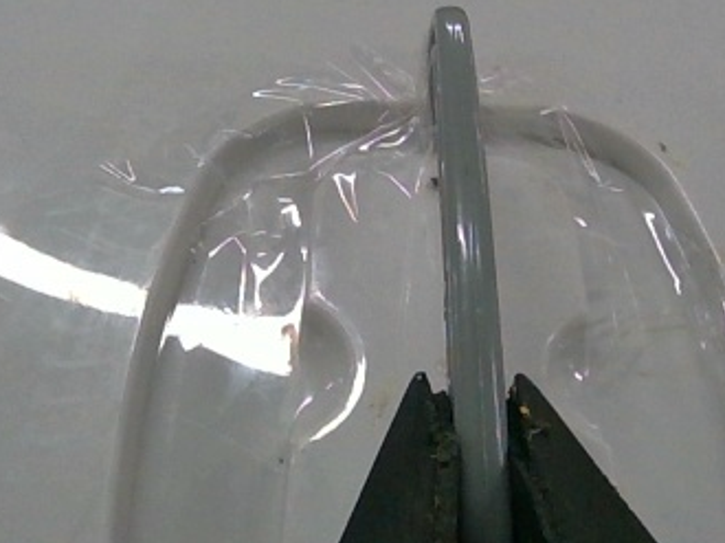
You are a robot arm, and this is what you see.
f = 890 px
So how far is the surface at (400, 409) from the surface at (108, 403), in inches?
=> 2.4 inches
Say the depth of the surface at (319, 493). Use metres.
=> 0.130 metres
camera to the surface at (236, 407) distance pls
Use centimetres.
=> 13.8 centimetres
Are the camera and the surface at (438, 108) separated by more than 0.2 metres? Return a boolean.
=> false
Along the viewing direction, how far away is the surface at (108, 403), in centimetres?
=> 13.7 centimetres
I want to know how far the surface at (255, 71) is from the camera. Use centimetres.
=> 18.4 centimetres
